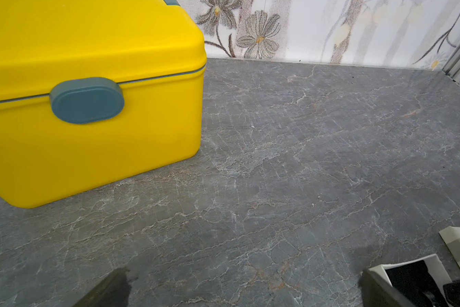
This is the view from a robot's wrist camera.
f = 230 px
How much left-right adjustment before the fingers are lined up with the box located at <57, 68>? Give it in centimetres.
It's 13.0cm left.
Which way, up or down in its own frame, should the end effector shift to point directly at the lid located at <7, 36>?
You'd move up.
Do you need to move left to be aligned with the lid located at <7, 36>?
Yes
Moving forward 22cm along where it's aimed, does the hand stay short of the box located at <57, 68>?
No
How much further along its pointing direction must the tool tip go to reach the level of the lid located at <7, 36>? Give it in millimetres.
112mm.
